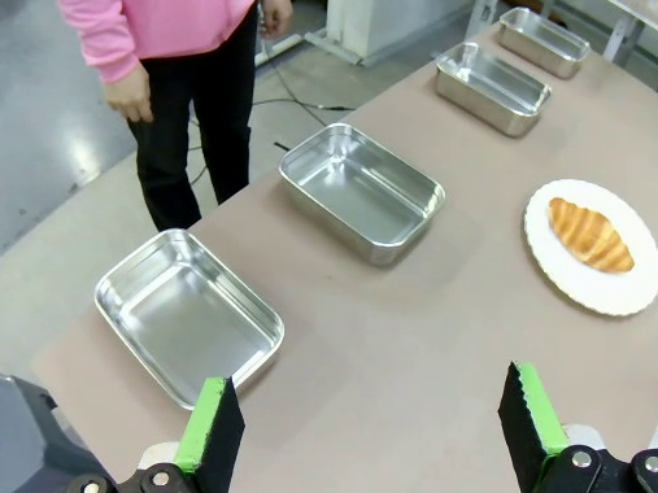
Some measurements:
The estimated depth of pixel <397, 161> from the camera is 23.0 inches.
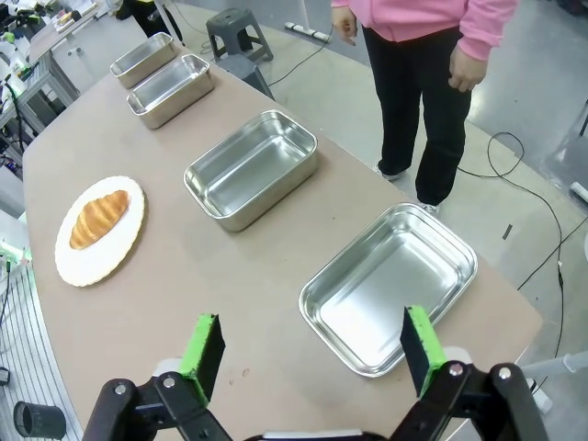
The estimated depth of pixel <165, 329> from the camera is 16.5 inches.
